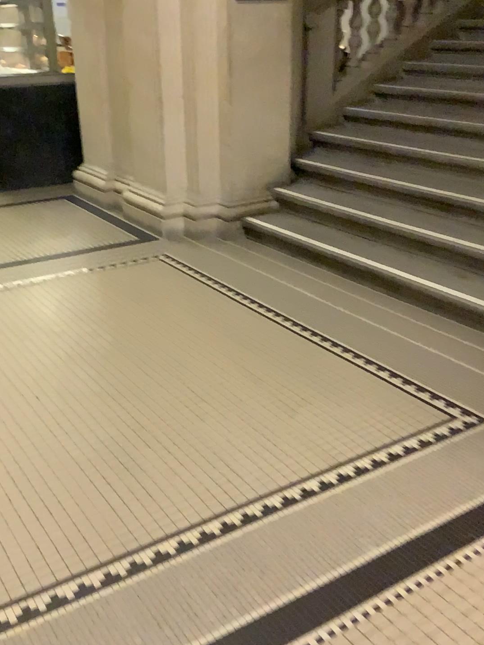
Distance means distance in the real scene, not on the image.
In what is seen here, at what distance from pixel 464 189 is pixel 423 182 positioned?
0.28 metres

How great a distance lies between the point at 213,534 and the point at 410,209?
307cm

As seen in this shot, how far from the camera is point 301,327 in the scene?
12.3 ft

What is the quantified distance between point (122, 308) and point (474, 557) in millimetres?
2447

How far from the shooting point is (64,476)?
2.51 meters

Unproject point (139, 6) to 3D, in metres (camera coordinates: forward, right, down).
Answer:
(4.95, -0.71, -2.18)

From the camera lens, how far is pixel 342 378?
3.22 m

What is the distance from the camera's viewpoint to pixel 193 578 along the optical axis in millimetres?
2043

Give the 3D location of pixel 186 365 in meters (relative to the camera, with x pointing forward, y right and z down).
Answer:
(3.36, -0.26, 0.20)

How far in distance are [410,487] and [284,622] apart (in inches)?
30.0

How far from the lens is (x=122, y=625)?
1.89 m

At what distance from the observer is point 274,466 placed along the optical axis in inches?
101

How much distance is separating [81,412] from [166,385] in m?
0.41

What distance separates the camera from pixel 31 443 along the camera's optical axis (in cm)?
272

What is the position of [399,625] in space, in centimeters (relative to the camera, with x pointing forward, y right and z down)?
(188, 41, 79)

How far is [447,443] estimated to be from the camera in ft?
8.88

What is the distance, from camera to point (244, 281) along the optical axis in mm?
4415

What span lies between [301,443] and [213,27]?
3253 mm
